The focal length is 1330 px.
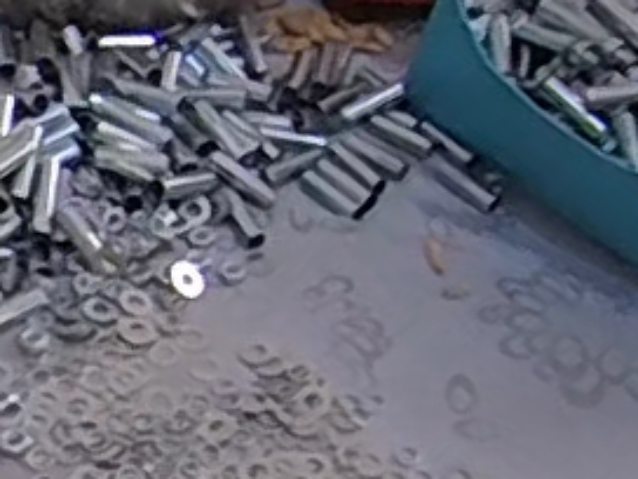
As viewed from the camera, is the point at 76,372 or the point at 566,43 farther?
the point at 566,43

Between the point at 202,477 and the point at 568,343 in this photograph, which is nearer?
the point at 202,477

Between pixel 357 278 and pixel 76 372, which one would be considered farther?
pixel 357 278

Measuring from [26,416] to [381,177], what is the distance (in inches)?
9.69

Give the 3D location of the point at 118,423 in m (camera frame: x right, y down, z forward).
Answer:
(-0.088, 0.081, 0.580)

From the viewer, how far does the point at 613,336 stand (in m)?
0.657

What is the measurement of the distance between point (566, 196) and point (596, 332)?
2.90 inches

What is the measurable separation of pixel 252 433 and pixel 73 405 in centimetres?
8.1

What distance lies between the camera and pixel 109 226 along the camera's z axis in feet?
2.138

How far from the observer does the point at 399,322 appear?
2.131ft

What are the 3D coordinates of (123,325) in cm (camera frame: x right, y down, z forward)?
(-9.3, 4.0, 62.4)

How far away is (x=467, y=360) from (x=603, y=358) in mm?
68

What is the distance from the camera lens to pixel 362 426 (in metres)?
0.594

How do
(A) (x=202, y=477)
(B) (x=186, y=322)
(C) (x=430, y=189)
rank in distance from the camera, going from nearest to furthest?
(A) (x=202, y=477) → (B) (x=186, y=322) → (C) (x=430, y=189)

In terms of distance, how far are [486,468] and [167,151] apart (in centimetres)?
23.5

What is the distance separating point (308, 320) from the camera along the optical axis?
2.118 ft

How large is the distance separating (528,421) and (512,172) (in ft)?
0.524

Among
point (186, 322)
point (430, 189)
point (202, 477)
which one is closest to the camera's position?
point (202, 477)

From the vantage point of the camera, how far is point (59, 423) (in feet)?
1.896

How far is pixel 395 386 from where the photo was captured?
617mm

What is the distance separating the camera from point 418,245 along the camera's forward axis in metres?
0.698

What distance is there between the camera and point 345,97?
771mm

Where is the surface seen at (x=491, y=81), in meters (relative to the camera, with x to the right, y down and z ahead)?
(0.088, -0.081, 0.682)
